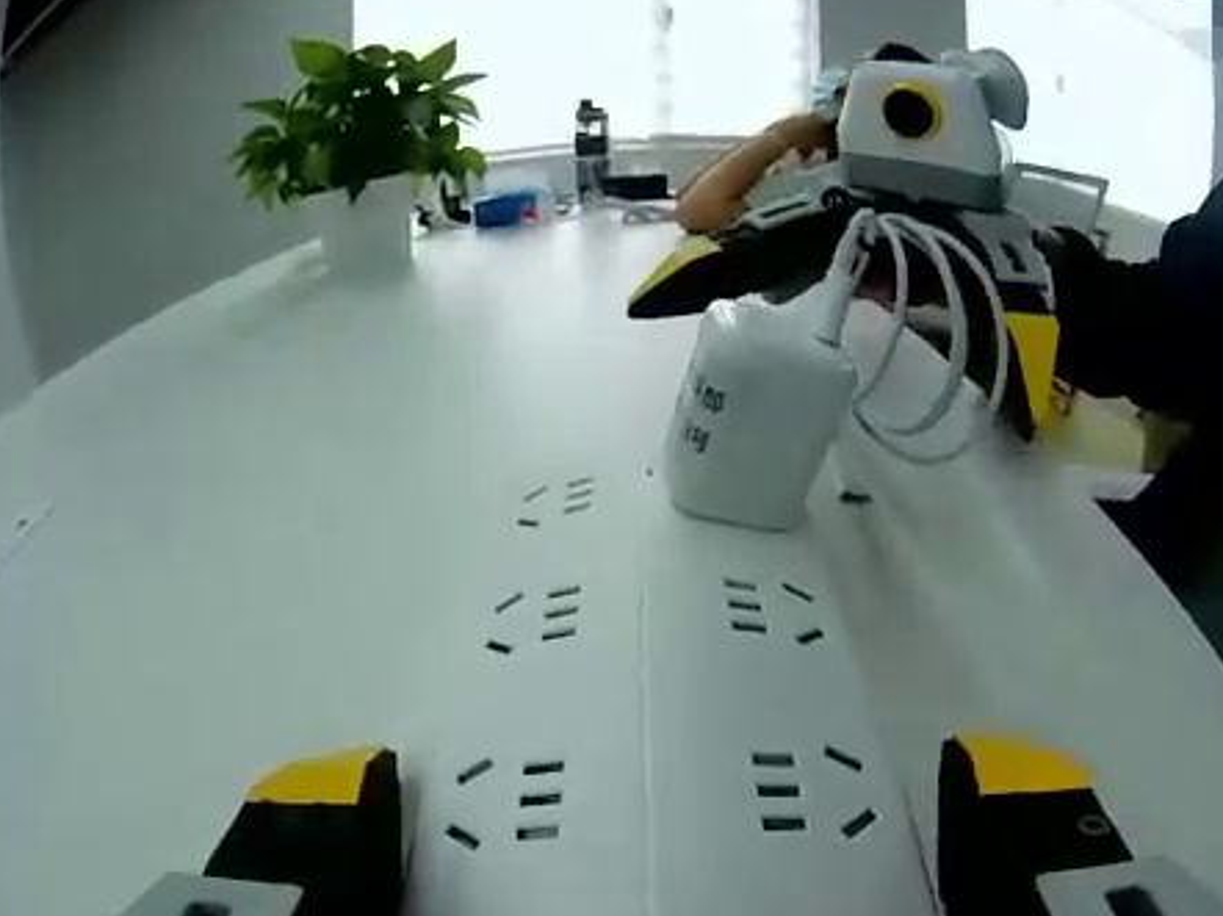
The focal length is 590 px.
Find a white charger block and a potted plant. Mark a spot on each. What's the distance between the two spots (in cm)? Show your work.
White charger block: pixel (762, 402), depth: about 13.4 cm
Potted plant: pixel (374, 112), depth: about 58.8 cm
Offset in the image plane: about 60.8 cm
Depth offset = 58.8 - 13.4 = 45.4 cm
Total distance = sqrt(offset in the image plane^2 + depth offset^2) = sqrt(60.8^2 + 45.4^2) = 75.9 cm
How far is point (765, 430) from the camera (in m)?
0.137
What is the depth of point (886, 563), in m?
0.182
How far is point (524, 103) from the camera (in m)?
1.817
